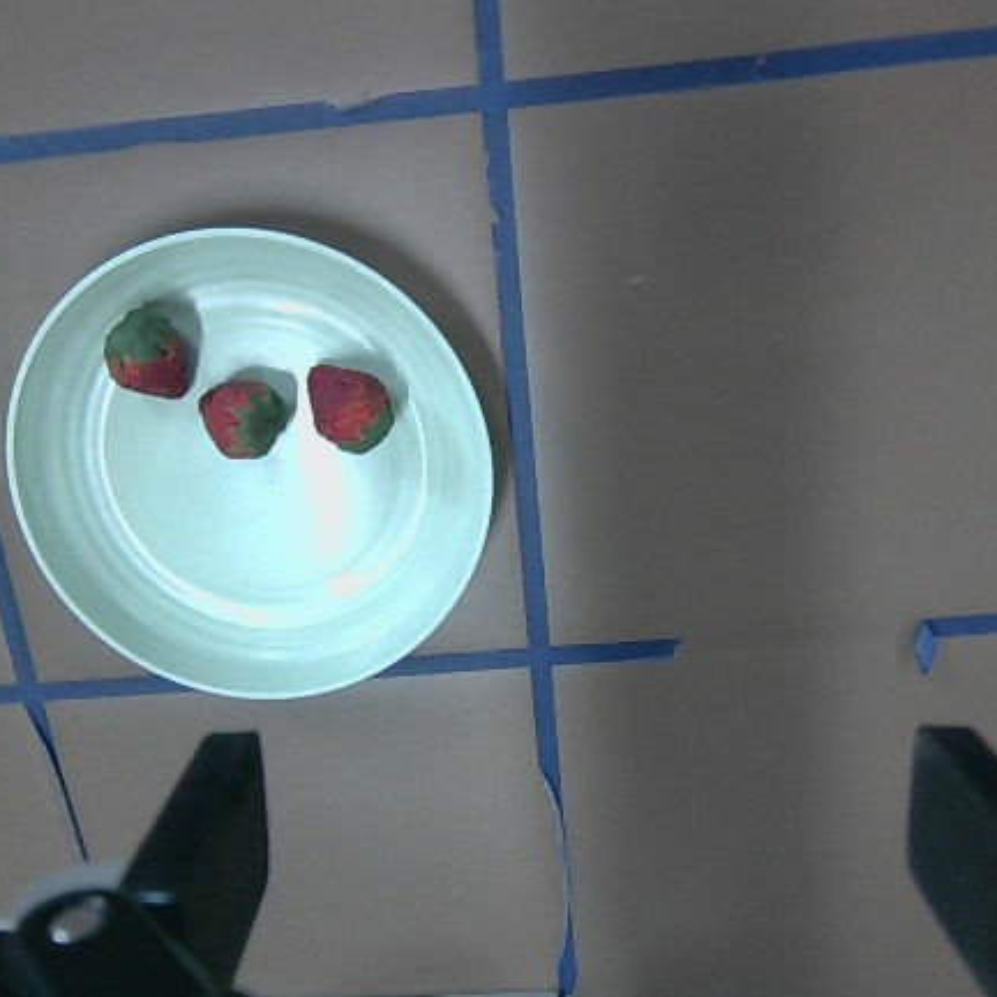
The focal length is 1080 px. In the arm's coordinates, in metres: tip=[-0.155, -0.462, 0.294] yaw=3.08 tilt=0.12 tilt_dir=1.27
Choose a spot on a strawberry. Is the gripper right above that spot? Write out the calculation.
Strawberry: at (347, 398)
Where the gripper would land: (570, 360)
Gap right in the image ≈ -0.086 m
Gap up in the image ≈ -0.007 m
Image right, in the arm's axes = (cos(yaw), sin(yaw)) = (cos(3.08), sin(3.08)) = (-0.998, 0.062)
Image up, in the arm's axes = (-sin(yaw), cos(yaw)) = (-0.062, -0.998)
Move = gap right · image right + gap up · image up = -0.086 · (-0.998, 0.062) + (-0.007) · (-0.062, -0.998) = (0.086, 0.002) m
New position = tip + move = (-0.155, -0.462) + (0.086, 0.002) = (-0.069, -0.460) m
Length of the move = √(0.086² + 0.002²) = 0.086 m
Lined up (within 0.02 m)? 0.086 ≥ 0.02, so no
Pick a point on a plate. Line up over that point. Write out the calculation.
Plate: at (282, 575)
Where the gripper would land: (570, 360)
Gap right in the image ≈ -0.125 m
Gap up in the image ≈ -0.091 m
Image right, in the arm's axes = (cos(yaw), sin(yaw)) = (cos(3.08), sin(3.08)) = (-0.998, 0.062)
Image up, in the arm's axes = (-sin(yaw), cos(yaw)) = (-0.062, -0.998)
Move = gap right · image right + gap up · image up = -0.125 · (-0.998, 0.062) + (-0.091) · (-0.062, -0.998) = (0.130, 0.083) m
New position = tip + move = (-0.155, -0.462) + (0.130, 0.083) = (-0.025, -0.379) m
Length of the move = √(0.130² + 0.083²) = 0.154 m
Lined up already (within 0.02 m)? 0.154 ≥ 0.02, so no
